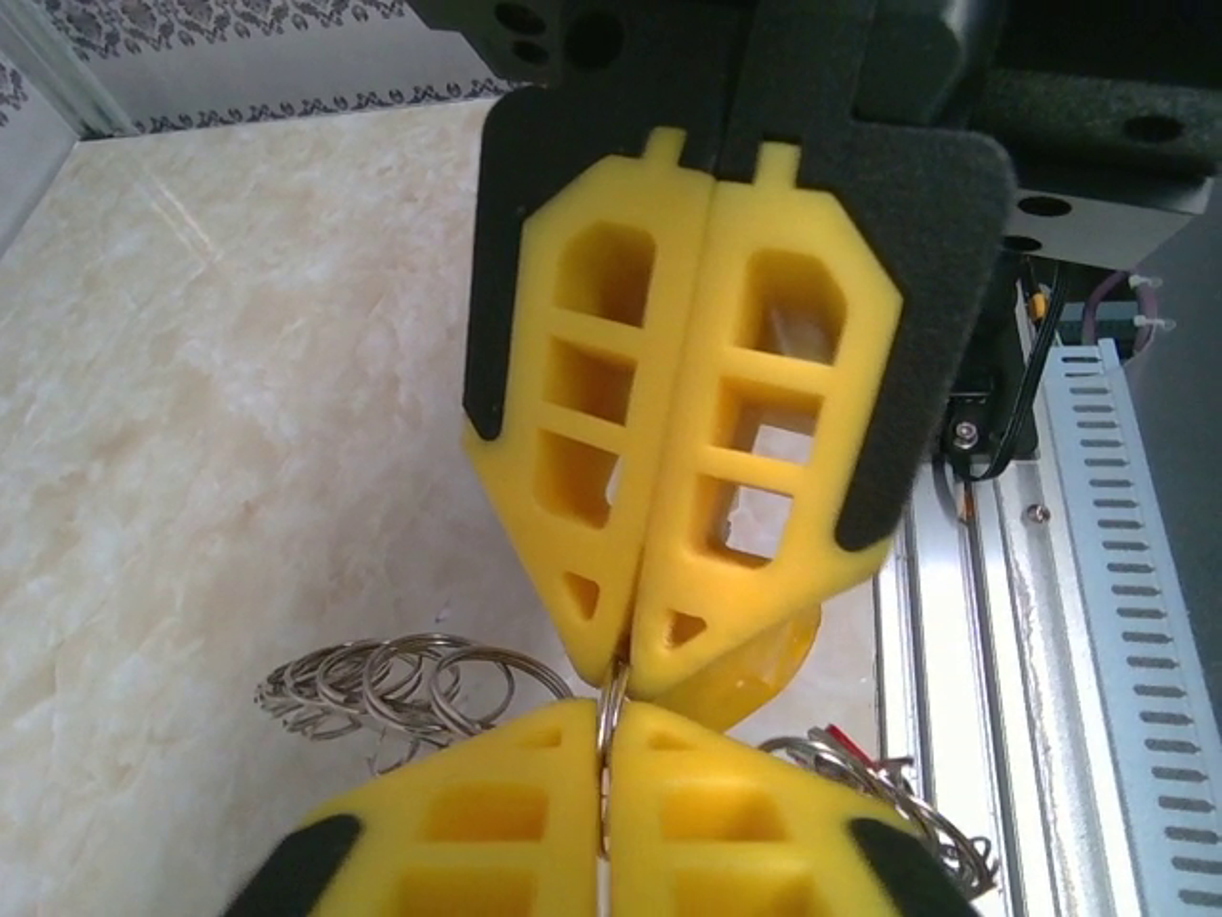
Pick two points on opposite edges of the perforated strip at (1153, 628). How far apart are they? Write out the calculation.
Real span ~ 4.2 cm
Edges: (1091, 643), (1188, 620)
Apparent span = sqrt((1188 - 1091)**2 + (643 - 620)**2) = 100 px
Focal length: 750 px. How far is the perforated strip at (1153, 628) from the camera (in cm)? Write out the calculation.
Distance from the camera = focal length * real span / apparent span = 750 * 4.2 / 100 = 31.5 cm
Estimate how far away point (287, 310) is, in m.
0.537
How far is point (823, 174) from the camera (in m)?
0.069
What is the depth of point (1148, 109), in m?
0.082
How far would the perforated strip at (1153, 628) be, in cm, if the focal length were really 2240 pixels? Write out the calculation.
Distance from the camera = focal length * real span / apparent span = 2240 * 4.2 / 100 = 94.1 cm
